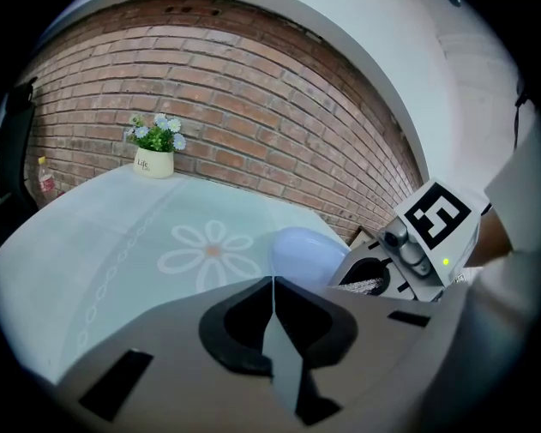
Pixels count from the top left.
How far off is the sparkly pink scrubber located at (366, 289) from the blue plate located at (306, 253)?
0.160 metres
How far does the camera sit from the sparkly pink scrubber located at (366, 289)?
0.117 metres
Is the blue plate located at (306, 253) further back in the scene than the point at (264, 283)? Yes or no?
Yes
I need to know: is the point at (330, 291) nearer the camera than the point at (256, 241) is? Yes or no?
Yes
